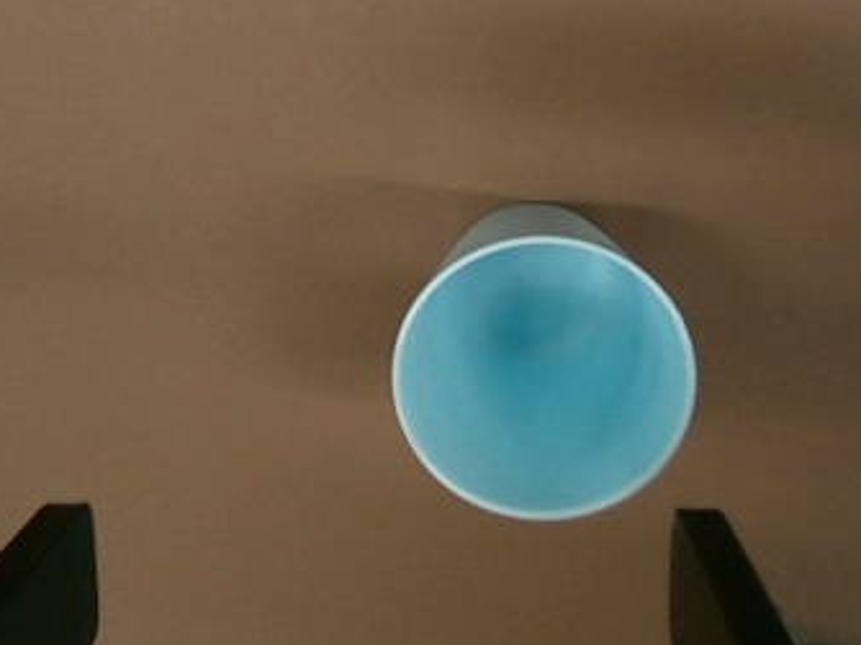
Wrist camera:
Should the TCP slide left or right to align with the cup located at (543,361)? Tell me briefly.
Confirmed: right.

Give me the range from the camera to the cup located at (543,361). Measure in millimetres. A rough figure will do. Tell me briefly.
That's 328 mm.

